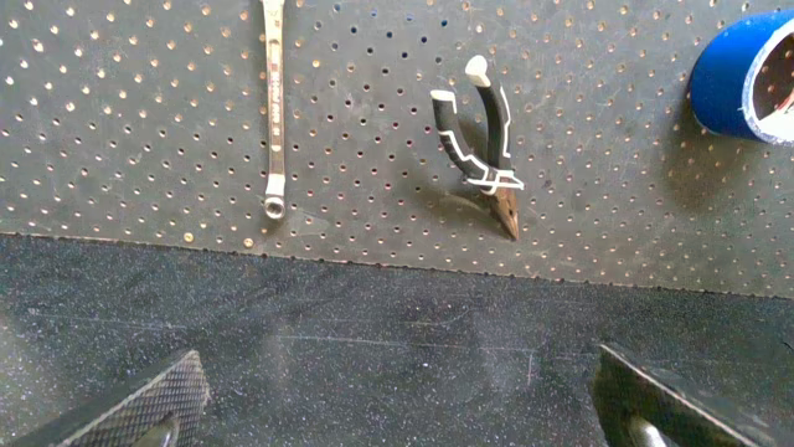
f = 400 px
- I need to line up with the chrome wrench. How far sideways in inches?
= left by 3.8
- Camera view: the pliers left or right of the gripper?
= right
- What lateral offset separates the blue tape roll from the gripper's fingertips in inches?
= right by 9.1
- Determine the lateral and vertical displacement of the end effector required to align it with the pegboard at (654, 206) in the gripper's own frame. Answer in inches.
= right by 8.8; down by 2.9
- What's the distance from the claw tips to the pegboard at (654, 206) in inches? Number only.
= 14.2
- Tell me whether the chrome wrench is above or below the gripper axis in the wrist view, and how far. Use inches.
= up by 1.7
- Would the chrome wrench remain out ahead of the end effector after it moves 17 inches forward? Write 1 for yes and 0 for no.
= 0
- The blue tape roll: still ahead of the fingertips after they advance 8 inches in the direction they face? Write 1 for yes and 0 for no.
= 1
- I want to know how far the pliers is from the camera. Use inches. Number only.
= 12.0
